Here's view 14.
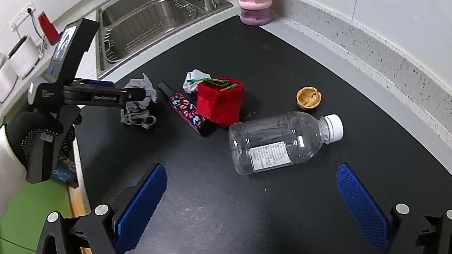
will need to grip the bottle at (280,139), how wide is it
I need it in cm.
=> 5.6 cm
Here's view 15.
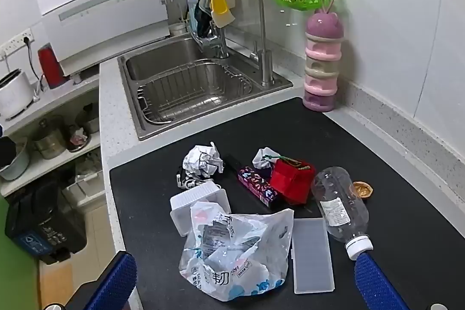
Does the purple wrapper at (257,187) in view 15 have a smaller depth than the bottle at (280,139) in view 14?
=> nope
